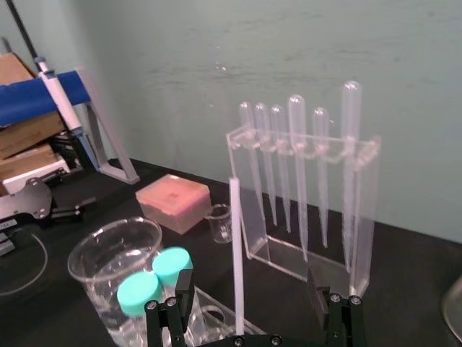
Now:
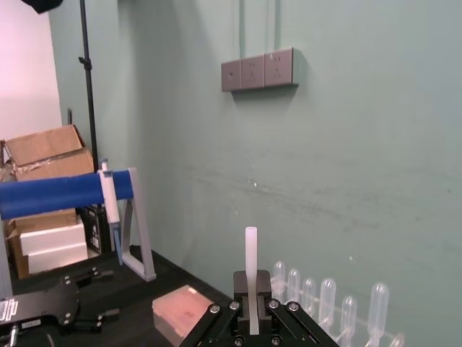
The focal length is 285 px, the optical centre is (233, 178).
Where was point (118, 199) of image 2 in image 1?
[74, 104]
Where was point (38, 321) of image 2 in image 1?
[13, 221]
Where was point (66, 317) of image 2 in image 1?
[41, 212]
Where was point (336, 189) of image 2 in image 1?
[308, 49]
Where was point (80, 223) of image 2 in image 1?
[60, 159]
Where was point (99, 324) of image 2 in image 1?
[77, 212]
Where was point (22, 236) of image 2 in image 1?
[4, 182]
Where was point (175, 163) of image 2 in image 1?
[136, 69]
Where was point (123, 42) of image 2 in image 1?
out of view
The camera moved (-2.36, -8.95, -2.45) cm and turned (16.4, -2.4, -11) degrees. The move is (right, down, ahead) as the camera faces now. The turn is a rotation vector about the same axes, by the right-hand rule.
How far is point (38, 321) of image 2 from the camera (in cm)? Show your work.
Match in image 1: (13, 221)
Lens distortion: small
Without the rotation = (13, 221) rotated by (-16.4, 2.4, 11) degrees = (6, 262)
Parallax in y = 262 - 321 = -59 px
Pixels from centre = 262 - 178 = 84 px
Depth = (focal length × move down - pixels from centre × move ahead) / parallax = (285 × (-8.95) - 84 × (-2.45)) / (-59) = (-2550.75 - (-205.8)) / (-59) = -2344.95 / (-59) = 39.7 cm
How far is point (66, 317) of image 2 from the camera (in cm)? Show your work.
Match in image 1: (41, 212)
Lens distortion: small
Without the rotation = (41, 212) rotated by (-16.4, 2.4, 11) degrees = (36, 258)
Parallax in y = 258 - 317 = -59 px
Pixels from centre = 258 - 178 = 80 px
Depth = (focal length × move down - pixels from centre × move ahead) / parallax = (285 × (-8.95) - 80 × (-2.45)) / (-59) = (-2550.75 - (-196)) / (-59) = -2354.75 / (-59) = 39.9 cm
